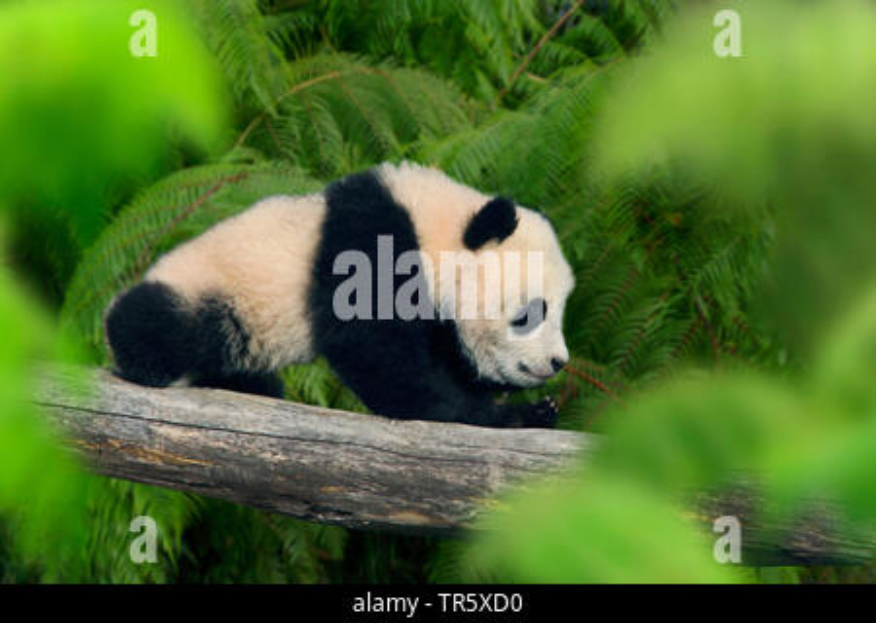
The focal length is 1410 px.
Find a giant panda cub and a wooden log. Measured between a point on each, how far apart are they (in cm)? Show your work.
Giant panda cub: at (363, 328), depth ≈ 224.5 cm
Wooden log: at (357, 460), depth ≈ 214.4 cm
Difference across the image ≈ 20.0 cm
Depth difference = 224.5 - 214.4 = 10.1 cm
Total distance = √(difference across the image² + depth difference²) = √(20.0² + 10.1²) = 22.4 cm
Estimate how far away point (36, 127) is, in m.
1.456
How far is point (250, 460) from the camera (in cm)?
215.6
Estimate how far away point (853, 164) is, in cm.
209.1
